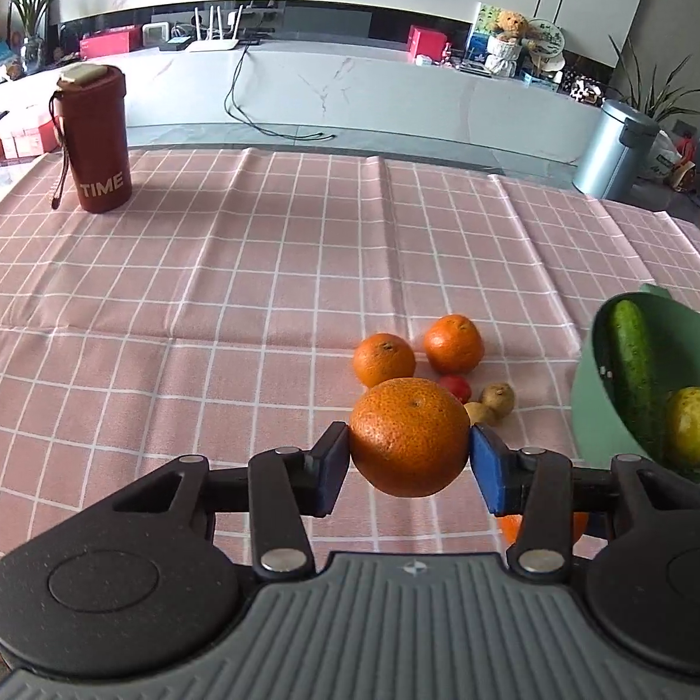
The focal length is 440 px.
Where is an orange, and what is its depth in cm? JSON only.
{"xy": [410, 430], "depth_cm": 13.4}
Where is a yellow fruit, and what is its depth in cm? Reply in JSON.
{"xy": [697, 419], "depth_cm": 28.3}
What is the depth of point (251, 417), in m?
0.274
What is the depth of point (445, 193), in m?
0.531
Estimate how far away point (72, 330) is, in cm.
27.9
